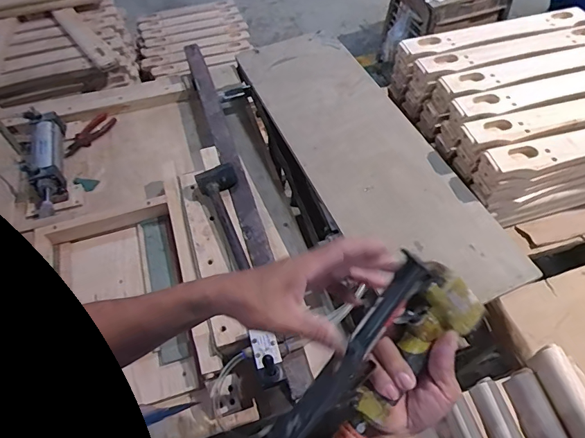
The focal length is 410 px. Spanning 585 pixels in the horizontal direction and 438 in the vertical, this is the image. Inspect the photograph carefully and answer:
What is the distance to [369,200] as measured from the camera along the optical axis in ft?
2.651

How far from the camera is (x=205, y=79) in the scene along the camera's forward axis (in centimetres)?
110.2

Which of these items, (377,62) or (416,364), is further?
(377,62)

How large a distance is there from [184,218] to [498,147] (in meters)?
0.630

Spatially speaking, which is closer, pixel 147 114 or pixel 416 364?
pixel 416 364

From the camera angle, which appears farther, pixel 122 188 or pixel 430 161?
pixel 122 188

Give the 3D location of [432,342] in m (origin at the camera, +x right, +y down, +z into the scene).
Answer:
(0.143, 0.126, 0.419)

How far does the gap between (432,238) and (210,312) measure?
1.609 feet

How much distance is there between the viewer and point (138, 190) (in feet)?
3.139

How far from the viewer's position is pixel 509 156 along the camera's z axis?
76.7 centimetres

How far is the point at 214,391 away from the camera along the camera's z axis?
26.68 inches

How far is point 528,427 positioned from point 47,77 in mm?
1464

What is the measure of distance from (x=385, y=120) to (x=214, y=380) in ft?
2.075

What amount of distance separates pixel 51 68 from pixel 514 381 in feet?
4.740

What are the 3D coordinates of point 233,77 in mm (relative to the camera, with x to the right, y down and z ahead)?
(-171, -409, 1184)

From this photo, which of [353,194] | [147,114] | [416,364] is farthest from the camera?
[147,114]

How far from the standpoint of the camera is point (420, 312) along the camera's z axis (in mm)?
409

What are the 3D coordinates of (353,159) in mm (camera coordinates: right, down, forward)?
(129, -126, 861)

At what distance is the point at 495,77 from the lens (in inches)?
35.05

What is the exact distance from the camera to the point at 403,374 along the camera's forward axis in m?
0.395

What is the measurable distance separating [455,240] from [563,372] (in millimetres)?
277

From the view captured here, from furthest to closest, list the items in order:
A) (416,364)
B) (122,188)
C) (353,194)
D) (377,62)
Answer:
(377,62)
(122,188)
(353,194)
(416,364)

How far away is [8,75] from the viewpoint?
1232 millimetres
